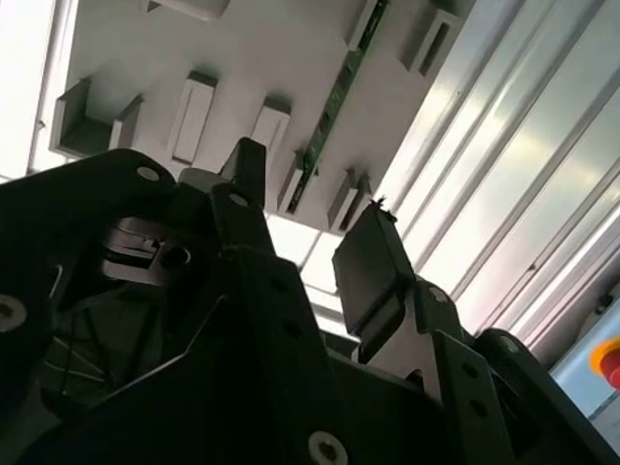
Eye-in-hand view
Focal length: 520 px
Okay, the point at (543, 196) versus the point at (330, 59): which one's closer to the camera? point at (330, 59)
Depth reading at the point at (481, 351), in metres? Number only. 0.117
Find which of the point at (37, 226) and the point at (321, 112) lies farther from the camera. point at (321, 112)
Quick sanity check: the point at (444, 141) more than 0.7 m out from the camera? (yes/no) no
